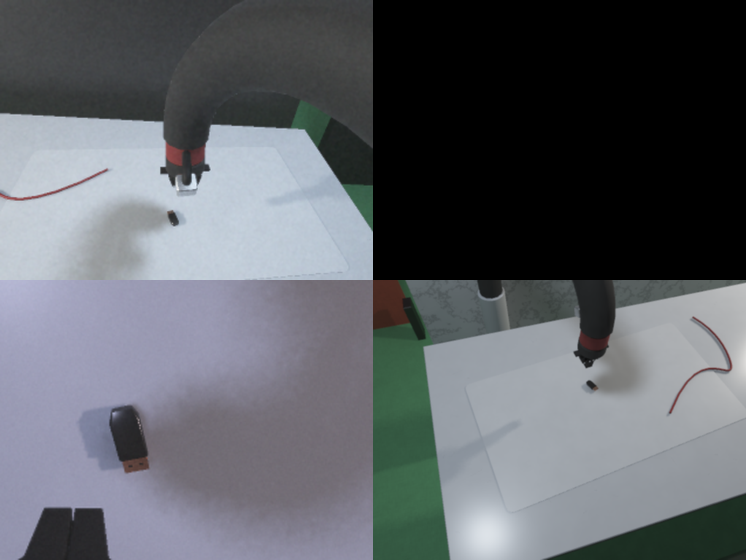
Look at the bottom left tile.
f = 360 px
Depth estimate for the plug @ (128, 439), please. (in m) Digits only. 0.187
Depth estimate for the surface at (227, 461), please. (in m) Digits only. 0.212
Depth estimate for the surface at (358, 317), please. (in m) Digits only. 0.191
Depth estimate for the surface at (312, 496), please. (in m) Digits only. 0.229
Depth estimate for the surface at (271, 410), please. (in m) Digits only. 0.204
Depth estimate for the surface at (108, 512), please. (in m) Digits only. 0.214
